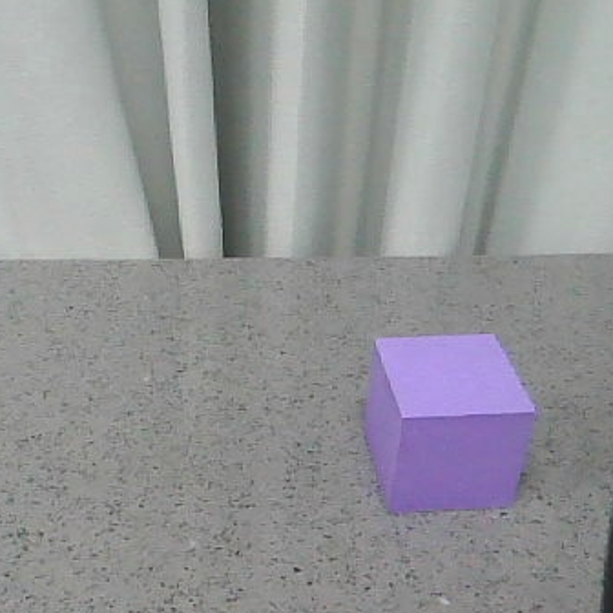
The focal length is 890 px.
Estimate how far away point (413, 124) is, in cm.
58.1
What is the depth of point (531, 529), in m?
0.41
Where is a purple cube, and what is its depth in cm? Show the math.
Pixel: (447, 409)
Opposite edges: (447, 337), (454, 508)
Size in pixels = sqrt((454 - 447)^2 + (508 - 337)^2) = 171 px
Real size: about 8.1 cm
Depth = focal length * real size / size in pixels = 890 * 8.1 / 171 = 42.2 cm
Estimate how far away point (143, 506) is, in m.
0.42
